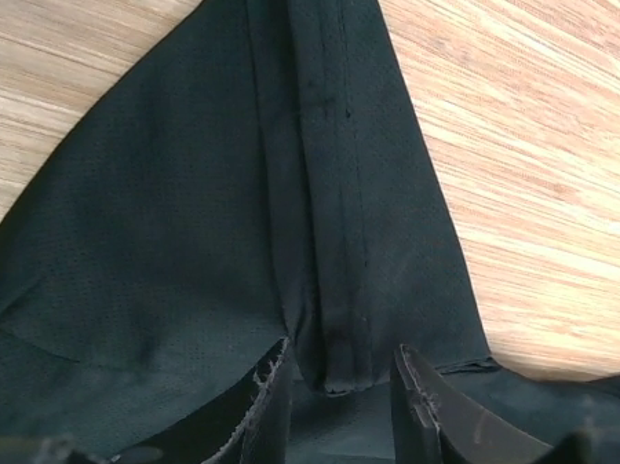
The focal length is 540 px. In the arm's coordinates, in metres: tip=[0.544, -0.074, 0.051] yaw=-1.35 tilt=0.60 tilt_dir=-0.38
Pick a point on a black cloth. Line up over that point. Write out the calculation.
Black cloth: pixel (243, 200)
Going straight down, the gripper lands at: (317, 318)
Error right in the image ≈ -0.019 m
Error up in the image ≈ 0.037 m
Image right, in the arm's axes = (cos(yaw), sin(yaw)) = (cos(-1.35), sin(-1.35)) = (0.219, -0.976)
Image up, in the arm's axes = (-sin(yaw), cos(yaw)) = (0.976, 0.219)
Move = error right * image right + error up * image up = -0.019 * (0.219, -0.976) + 0.037 * (0.976, 0.219) = (0.032, 0.027) m
New position = tip + move = (0.544, -0.074) + (0.032, 0.027) = (0.576, -0.047) m
Distance to move = sqrt(0.032^2 + 0.027^2) = 0.042 m
Lined up before moving (within 0.02 m)? 0.042 >= 0.02, so no
